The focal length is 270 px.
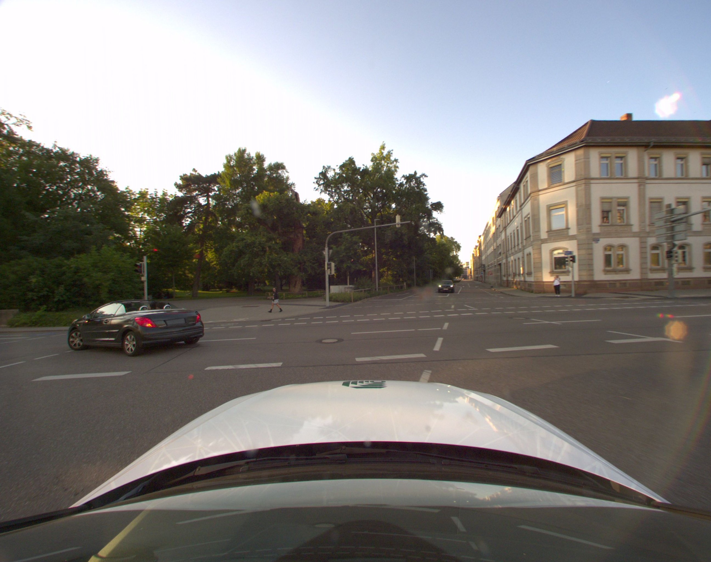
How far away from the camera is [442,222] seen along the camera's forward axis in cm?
3386

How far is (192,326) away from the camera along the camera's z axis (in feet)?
23.2

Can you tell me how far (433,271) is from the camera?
67496 millimetres

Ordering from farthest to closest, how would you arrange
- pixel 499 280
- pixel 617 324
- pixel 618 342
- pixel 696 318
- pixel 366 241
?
pixel 499 280, pixel 366 241, pixel 696 318, pixel 617 324, pixel 618 342

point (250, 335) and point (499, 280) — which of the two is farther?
point (499, 280)

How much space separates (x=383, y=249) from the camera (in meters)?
34.2

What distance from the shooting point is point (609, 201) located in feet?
71.5

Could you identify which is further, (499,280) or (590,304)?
(499,280)

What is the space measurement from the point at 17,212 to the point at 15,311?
44.4 ft

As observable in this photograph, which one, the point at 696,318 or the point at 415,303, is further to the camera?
the point at 415,303

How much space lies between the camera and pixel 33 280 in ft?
45.0

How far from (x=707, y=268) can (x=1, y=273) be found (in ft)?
163

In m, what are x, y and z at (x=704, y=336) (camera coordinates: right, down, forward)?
(8.29, 1.36, 6.40)

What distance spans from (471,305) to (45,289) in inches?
929

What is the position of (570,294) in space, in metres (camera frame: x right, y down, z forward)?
(17.24, 1.23, 21.86)

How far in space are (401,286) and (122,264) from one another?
32603 mm

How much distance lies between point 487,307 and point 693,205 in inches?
929

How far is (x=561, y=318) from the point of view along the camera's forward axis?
10200 mm

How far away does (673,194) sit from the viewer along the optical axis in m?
22.3

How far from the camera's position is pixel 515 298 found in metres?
22.0

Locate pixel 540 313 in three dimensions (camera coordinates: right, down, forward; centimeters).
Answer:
(793, 149, 1173)

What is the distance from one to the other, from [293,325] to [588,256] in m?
24.0

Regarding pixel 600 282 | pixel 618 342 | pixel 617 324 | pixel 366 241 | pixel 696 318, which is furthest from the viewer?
pixel 366 241
